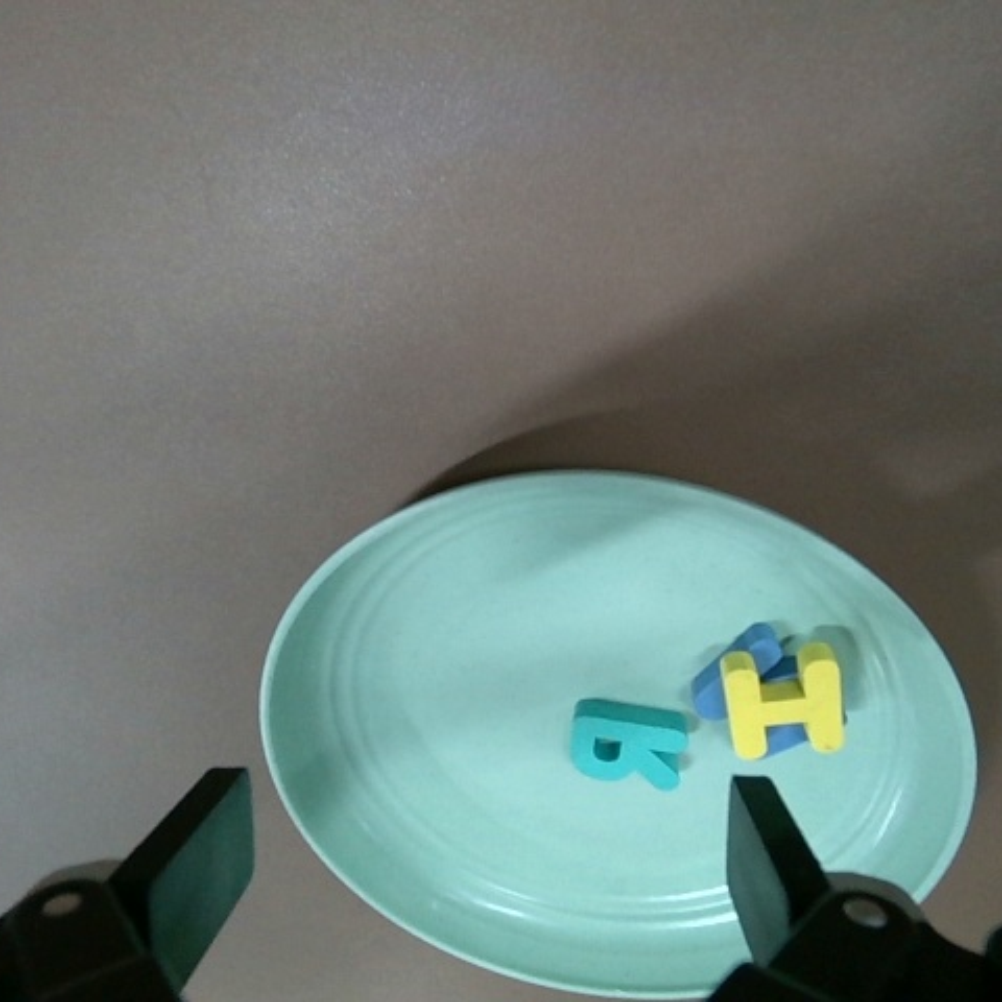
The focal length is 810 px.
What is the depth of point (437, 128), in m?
0.18
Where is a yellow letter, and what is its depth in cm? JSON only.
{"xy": [783, 700], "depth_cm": 21.2}
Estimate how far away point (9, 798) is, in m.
0.32
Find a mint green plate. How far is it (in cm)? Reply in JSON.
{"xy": [474, 689], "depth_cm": 24.9}
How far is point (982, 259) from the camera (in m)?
0.17
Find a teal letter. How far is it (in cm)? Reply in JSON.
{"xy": [629, 744], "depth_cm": 23.7}
